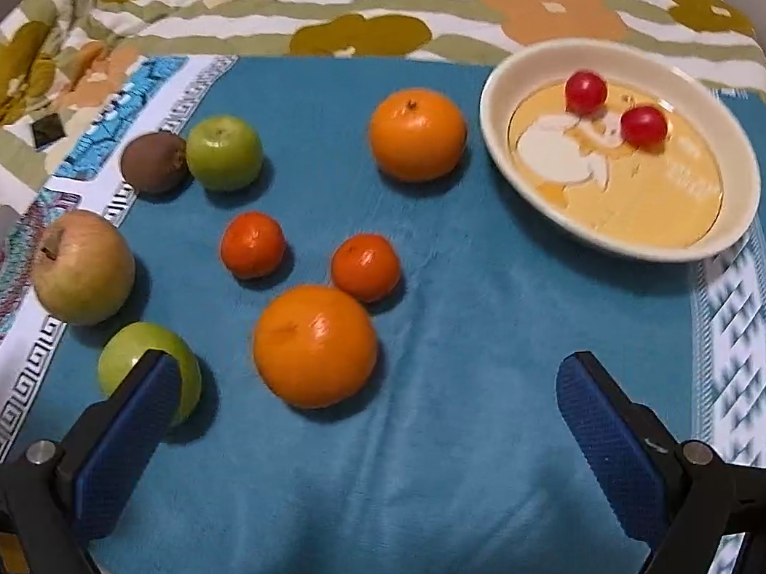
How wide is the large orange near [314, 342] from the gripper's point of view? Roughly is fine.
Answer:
6 cm
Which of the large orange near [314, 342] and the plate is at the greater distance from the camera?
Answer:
the plate
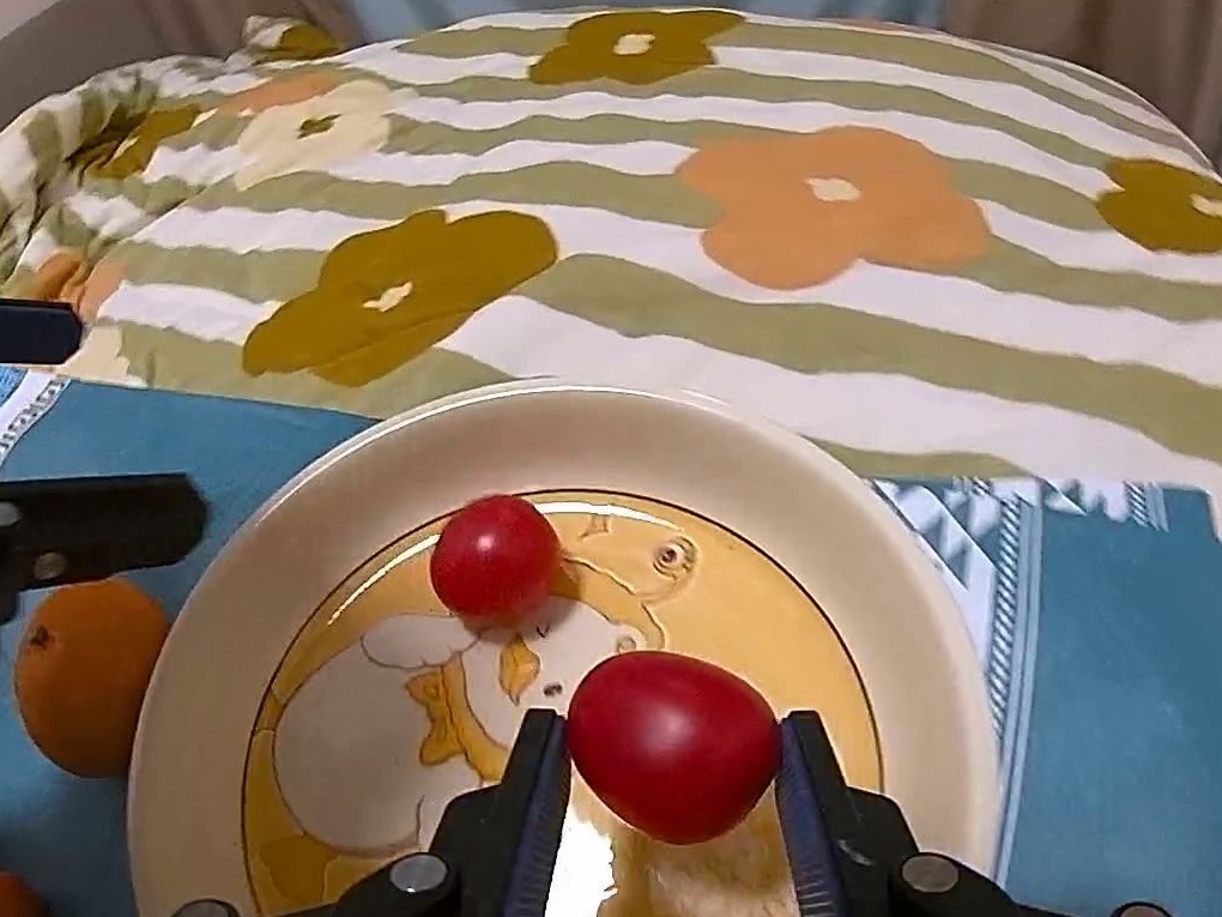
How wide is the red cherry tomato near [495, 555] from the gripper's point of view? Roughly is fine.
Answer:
3 cm
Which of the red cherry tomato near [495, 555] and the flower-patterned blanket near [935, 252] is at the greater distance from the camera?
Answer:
the flower-patterned blanket
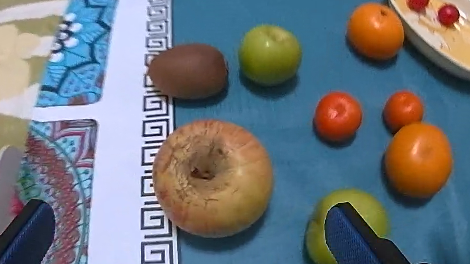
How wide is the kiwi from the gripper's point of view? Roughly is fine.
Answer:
4 cm
